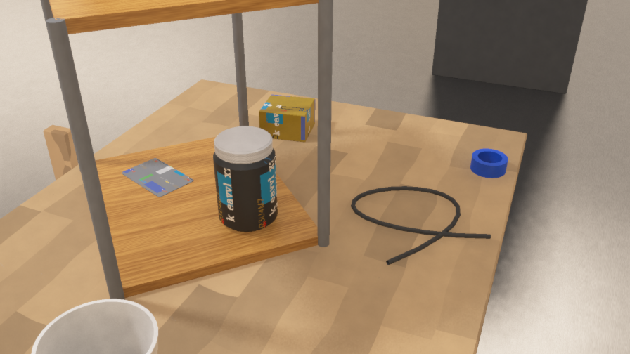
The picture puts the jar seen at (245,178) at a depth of twenty-six inches.
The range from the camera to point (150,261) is twenty-six inches.
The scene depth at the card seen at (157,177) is thirty-one inches.
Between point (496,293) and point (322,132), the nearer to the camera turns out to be point (322,132).
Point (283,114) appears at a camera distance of thirty-five inches.
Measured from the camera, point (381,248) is twenty-seven inches away.
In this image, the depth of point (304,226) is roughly twenty-eight inches.
